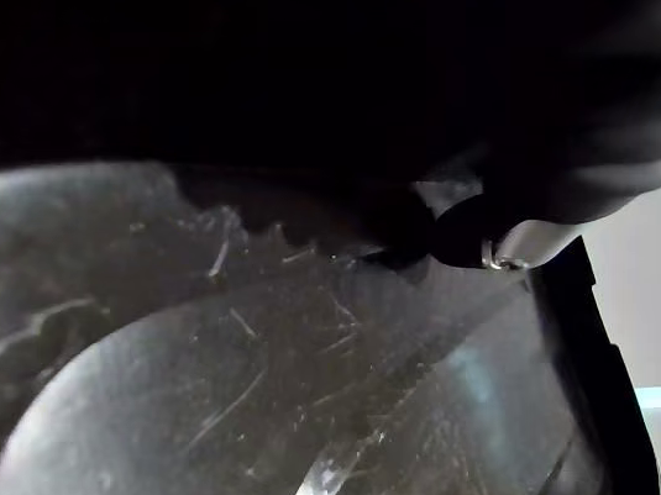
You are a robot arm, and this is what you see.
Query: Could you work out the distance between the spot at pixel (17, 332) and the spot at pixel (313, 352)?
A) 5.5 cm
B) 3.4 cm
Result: A)
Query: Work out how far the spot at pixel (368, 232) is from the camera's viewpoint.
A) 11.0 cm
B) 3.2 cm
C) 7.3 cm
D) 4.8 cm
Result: A)
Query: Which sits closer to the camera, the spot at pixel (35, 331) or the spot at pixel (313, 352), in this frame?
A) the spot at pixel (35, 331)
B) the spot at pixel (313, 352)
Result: A)
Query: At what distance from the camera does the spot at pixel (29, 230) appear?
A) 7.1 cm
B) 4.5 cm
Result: A)
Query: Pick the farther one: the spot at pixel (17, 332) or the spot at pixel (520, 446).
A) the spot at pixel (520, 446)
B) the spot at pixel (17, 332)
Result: A)
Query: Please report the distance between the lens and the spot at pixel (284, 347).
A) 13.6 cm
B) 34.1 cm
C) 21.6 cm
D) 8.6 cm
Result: D)
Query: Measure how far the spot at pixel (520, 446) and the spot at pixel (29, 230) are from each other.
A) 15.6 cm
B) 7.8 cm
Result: A)
